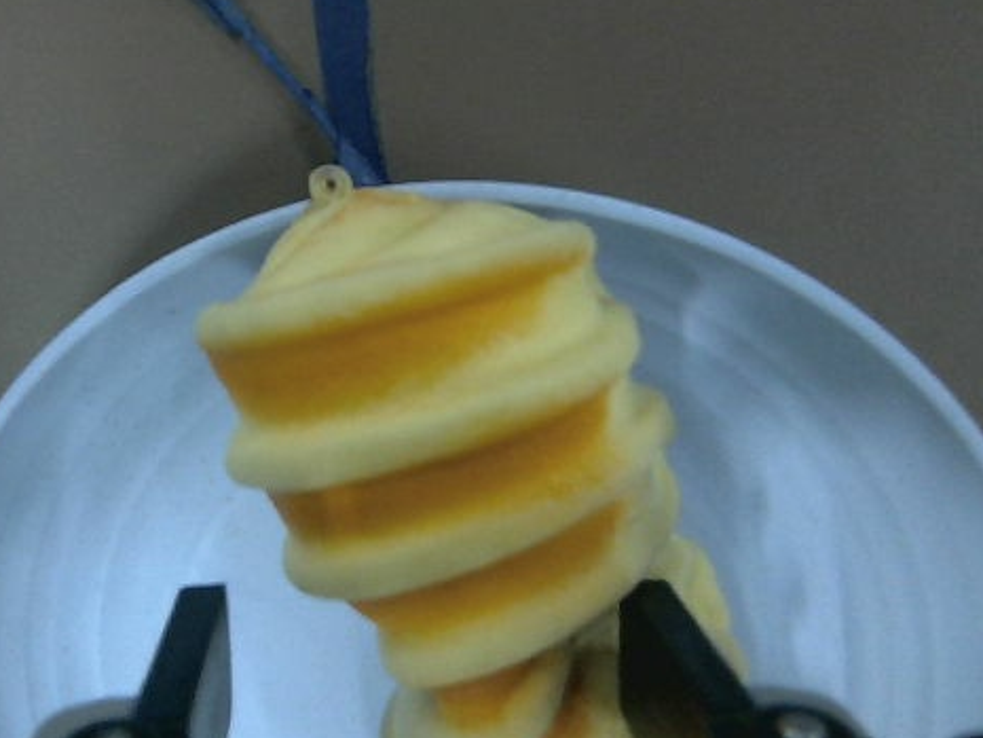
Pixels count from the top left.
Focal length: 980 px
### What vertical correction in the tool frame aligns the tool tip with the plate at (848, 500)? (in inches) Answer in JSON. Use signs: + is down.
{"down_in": -0.7}

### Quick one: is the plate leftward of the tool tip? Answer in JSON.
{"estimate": false}

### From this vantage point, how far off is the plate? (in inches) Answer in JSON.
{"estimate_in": 6.8}

